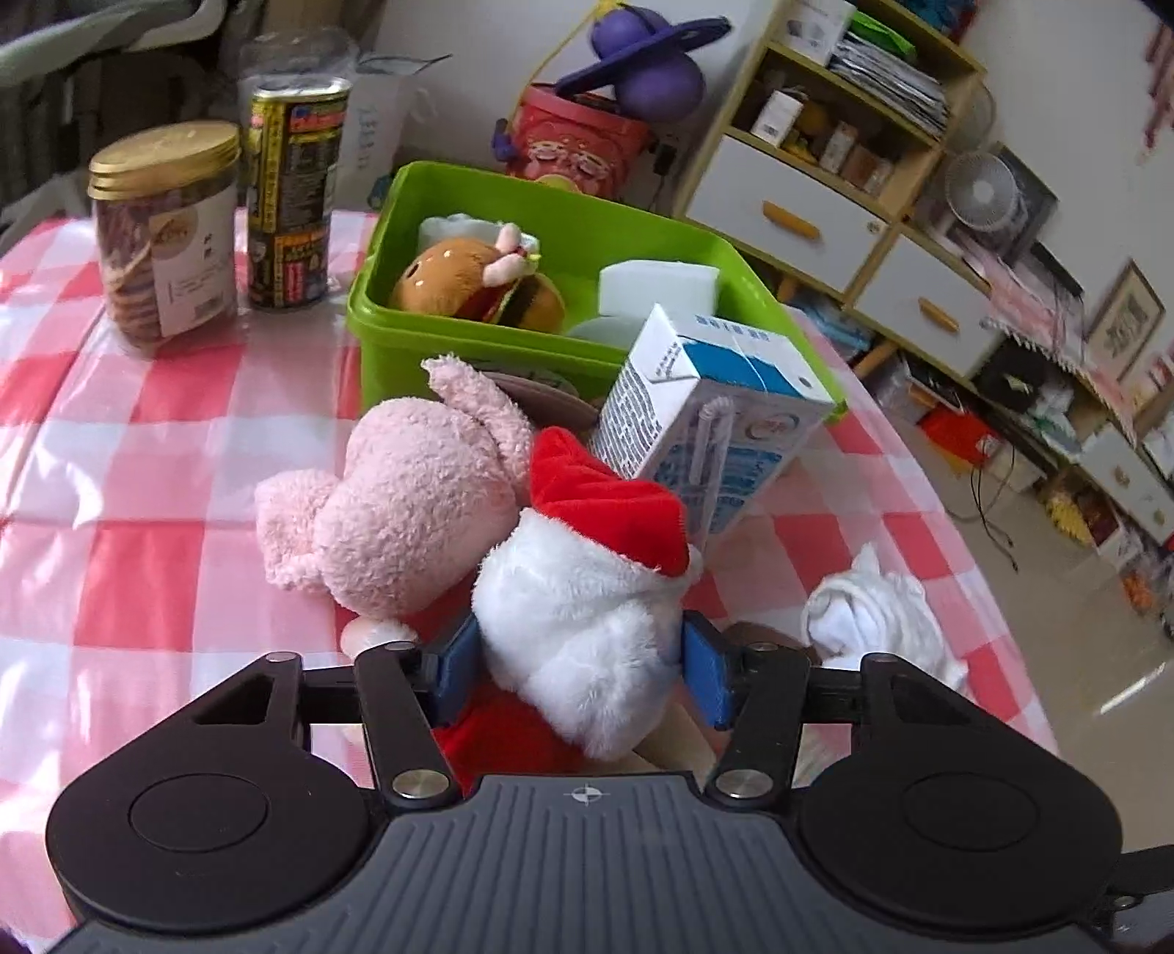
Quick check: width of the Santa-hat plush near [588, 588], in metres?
0.052 m
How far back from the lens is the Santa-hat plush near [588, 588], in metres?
0.124 m
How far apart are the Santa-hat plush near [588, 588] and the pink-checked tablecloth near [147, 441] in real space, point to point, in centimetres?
21.3 cm
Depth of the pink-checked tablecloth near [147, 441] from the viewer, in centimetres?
18.9 cm
